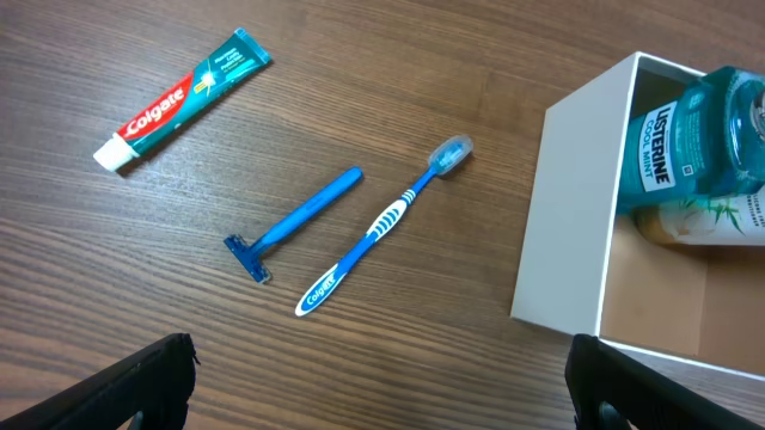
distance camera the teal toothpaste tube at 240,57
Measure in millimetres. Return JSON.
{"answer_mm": 296}
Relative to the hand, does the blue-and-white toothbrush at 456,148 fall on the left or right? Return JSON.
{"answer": "right"}
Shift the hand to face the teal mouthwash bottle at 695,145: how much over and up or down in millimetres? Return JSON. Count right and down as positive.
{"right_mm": 170, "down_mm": -15}
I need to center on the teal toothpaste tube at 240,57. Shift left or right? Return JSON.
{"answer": "left"}
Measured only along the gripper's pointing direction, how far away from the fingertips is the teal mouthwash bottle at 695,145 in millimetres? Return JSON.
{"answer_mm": 134}
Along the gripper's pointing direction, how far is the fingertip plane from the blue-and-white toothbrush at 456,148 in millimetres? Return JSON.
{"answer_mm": 226}
